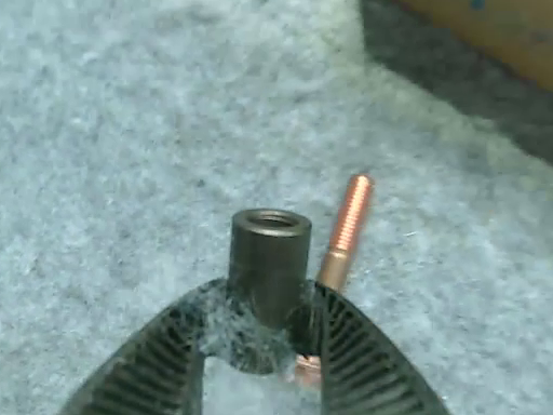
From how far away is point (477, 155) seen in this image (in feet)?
0.566

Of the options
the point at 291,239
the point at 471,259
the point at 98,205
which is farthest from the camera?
the point at 98,205

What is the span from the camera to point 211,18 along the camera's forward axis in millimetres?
190

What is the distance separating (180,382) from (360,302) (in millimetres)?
95

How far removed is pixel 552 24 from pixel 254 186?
10.8cm

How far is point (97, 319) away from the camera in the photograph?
0.188 m

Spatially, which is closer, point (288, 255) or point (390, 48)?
point (288, 255)

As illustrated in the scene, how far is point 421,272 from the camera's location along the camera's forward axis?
17.2cm

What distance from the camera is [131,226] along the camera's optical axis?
189mm

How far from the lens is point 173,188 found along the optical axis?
0.617ft

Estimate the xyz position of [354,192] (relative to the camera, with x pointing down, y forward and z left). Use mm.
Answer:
(-5, 172, -28)

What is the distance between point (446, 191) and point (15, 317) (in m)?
0.169

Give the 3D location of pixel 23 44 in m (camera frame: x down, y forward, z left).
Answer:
(-0.066, 0.201, 0.103)

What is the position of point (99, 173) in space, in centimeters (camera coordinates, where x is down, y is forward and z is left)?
(-1.3, 19.3, 6.9)

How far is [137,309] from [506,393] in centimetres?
13.5

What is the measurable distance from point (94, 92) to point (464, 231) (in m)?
0.151

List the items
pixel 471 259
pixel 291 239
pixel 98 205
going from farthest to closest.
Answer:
1. pixel 98 205
2. pixel 471 259
3. pixel 291 239

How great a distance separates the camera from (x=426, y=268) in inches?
6.78

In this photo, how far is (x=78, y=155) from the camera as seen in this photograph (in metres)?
0.194

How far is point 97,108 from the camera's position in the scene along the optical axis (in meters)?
0.194

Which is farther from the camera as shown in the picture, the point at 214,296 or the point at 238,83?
the point at 238,83

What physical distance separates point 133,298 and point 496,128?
148mm

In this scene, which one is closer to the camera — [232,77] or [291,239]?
[291,239]
